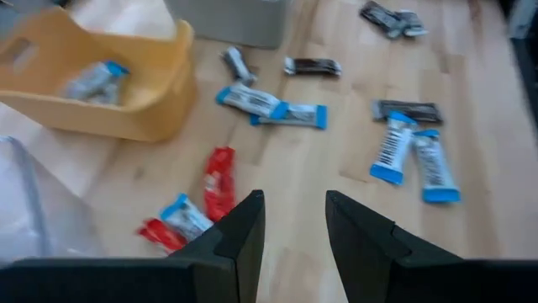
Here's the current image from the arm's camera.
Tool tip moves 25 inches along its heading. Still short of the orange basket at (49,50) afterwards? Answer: No.
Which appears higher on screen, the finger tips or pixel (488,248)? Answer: The finger tips.
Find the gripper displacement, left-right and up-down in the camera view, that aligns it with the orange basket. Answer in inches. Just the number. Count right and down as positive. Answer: -11.5, -2.5
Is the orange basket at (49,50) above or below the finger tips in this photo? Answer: Above.
